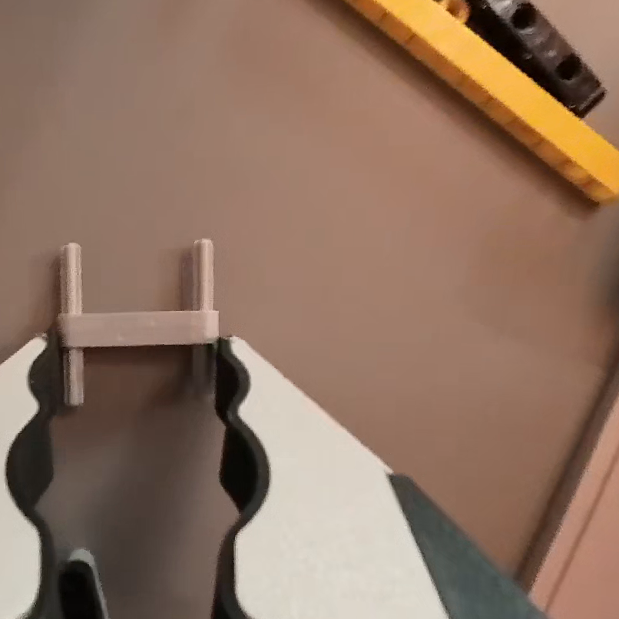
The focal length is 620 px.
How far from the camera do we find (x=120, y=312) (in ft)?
0.49

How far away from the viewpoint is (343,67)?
0.17 meters

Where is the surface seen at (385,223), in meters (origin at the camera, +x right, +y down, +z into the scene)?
(0.016, -0.020, 0.170)

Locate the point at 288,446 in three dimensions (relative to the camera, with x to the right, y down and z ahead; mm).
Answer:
(-4, 22, 98)

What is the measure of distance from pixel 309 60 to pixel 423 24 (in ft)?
0.08

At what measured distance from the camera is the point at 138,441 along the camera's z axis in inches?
5.93

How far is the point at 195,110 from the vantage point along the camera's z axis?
15.9 cm

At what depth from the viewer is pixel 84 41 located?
15.2 cm

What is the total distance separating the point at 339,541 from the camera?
0.08 meters

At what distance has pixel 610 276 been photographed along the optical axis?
18.5 centimetres

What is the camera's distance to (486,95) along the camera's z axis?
0.17m

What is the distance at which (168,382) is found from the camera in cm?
15.4

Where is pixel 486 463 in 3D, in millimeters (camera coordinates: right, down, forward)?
(43, 42, 175)
